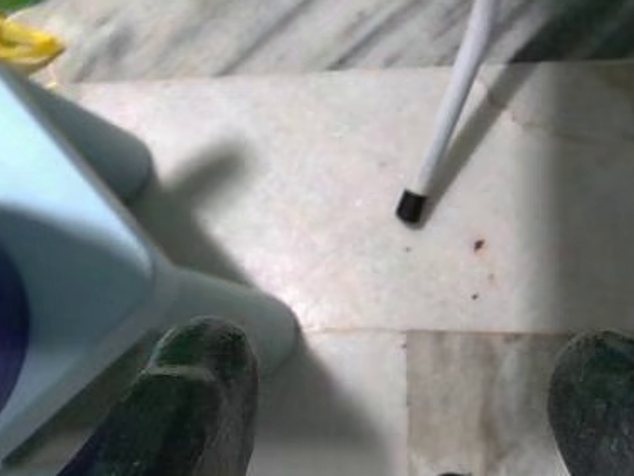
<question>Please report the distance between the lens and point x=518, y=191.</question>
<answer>0.701 m</answer>
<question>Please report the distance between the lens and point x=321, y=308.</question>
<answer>0.708 m</answer>
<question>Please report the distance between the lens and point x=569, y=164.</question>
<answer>0.700 m</answer>
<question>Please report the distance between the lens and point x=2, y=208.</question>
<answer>0.464 m</answer>
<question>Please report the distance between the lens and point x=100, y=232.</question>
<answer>0.453 m</answer>
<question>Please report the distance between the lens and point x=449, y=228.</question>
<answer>0.704 m</answer>
